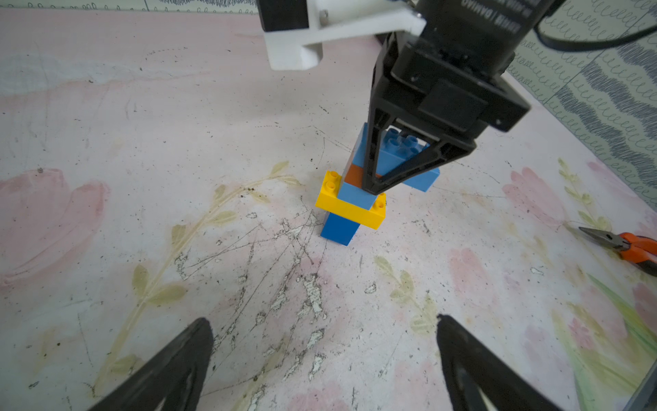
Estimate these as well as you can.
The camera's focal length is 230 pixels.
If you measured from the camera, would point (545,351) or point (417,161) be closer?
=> It's point (417,161).
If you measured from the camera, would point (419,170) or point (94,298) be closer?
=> It's point (419,170).
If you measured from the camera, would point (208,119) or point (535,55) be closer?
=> It's point (208,119).
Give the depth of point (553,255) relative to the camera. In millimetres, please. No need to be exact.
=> Its depth is about 315 mm.
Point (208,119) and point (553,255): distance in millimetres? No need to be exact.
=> Roughly 495 mm in a straight line.
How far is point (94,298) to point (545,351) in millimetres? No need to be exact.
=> I'd say 436 mm.
